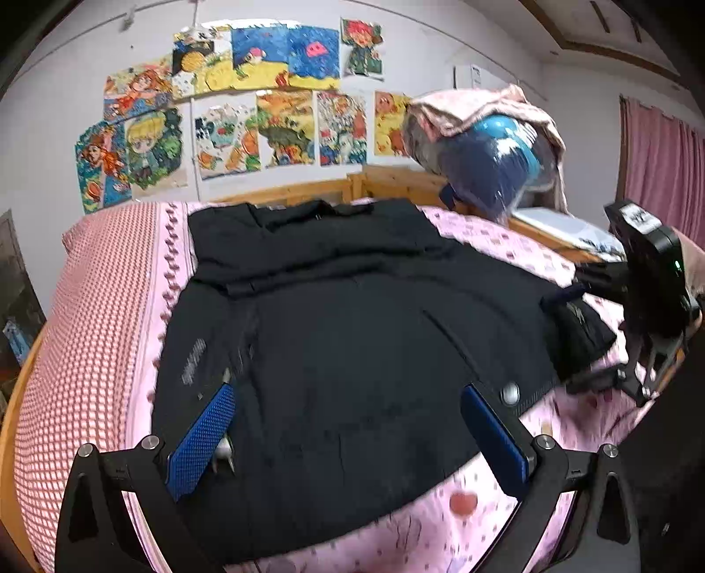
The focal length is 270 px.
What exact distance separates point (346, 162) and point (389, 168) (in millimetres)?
239

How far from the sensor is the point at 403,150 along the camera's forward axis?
4.182 ft

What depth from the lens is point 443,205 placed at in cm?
83.4

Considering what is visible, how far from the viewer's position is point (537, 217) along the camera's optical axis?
623 mm

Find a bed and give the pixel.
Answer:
(88,321)

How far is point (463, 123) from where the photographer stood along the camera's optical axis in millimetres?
566

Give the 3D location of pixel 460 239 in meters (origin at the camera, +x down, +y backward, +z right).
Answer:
(-0.139, -0.518, 0.230)

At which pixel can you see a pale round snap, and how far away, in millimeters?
(510,393), 155 millimeters

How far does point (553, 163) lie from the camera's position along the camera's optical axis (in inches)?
23.71

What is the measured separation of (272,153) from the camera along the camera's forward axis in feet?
3.206

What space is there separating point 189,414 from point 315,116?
124.7cm

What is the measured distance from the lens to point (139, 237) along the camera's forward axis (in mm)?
357

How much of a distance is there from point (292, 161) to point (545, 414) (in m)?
1.193

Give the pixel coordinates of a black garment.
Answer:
(343, 316)

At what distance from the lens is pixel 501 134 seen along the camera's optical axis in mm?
527

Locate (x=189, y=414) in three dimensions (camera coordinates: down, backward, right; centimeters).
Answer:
(3.8, -8.0, -5.6)

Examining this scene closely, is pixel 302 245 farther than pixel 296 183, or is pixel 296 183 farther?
pixel 296 183

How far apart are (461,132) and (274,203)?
76.5 centimetres

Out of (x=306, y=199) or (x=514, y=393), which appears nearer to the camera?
(x=514, y=393)

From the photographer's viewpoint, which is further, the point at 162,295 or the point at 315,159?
the point at 315,159
